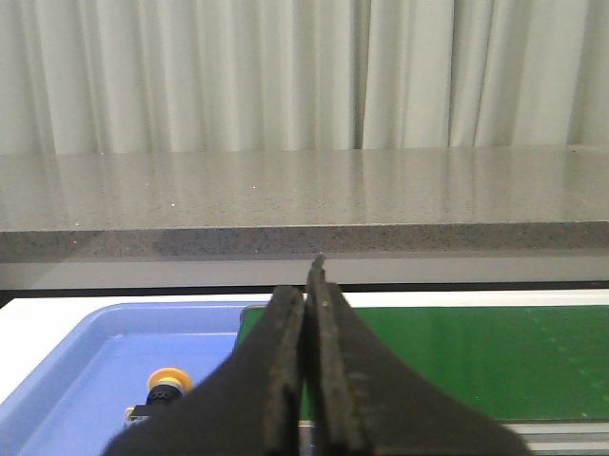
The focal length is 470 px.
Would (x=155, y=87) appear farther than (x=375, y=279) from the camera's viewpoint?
Yes

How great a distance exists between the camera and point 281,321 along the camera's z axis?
0.319ft

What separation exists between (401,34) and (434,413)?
117.7cm

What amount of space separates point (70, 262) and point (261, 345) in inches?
24.55

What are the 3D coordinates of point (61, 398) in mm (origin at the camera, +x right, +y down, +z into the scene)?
(-224, 176, 432)

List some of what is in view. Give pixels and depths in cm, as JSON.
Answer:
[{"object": "button", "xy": [168, 388], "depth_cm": 38.7}, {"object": "blue tray", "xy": [77, 365], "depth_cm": 47.0}, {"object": "green belt", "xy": [476, 361], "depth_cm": 35.9}]

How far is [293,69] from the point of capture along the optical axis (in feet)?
3.77

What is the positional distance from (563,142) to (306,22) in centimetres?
71.0

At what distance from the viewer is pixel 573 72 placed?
44.81 inches

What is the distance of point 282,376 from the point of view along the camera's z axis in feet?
0.26

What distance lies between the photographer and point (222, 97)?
1.18m

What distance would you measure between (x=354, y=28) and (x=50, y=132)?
807 mm

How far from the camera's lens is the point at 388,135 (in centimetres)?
122.3

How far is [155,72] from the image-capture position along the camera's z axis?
1.17 metres

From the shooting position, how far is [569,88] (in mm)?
1151

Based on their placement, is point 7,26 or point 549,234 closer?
point 549,234

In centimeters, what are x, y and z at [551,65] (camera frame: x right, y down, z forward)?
(59.7, -34.5, 114.3)

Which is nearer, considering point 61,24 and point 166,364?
point 166,364
